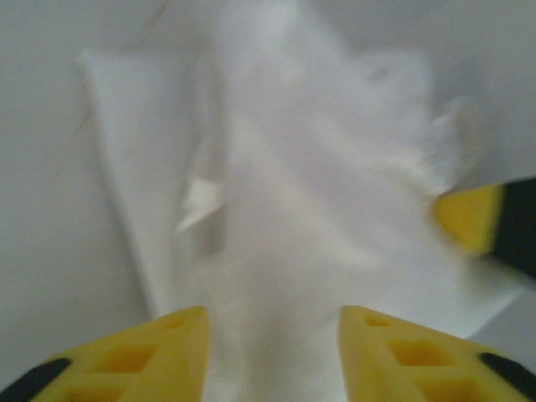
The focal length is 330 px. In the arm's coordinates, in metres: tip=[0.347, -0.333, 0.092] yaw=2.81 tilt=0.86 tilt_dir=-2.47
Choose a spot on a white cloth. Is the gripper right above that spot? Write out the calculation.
White cloth: at (318, 167)
Where the gripper would land: (202, 310)
Error right in the picture: about 0.064 m
Error up in the picture: about 0.075 m
Picture right, in the arm's axes = (cos(yaw), sin(yaw)) = (cos(2.81), sin(2.81)) = (-0.946, 0.326)
Picture up, in the arm's axes = (-sin(yaw), cos(yaw)) = (-0.326, -0.946)
Move = error right * picture right + error up * picture up = 0.064 * (-0.946, 0.326) + 0.075 * (-0.326, -0.946) = (-0.085, -0.050) m
Goal = tip + move = (0.347, -0.333) + (-0.085, -0.050) = (0.262, -0.383) m
Distance to move = sqrt((-0.085)^2 + (-0.050)^2) = 0.099 m
Lined up (within 0.02 m)? 0.099 >= 0.02, so no
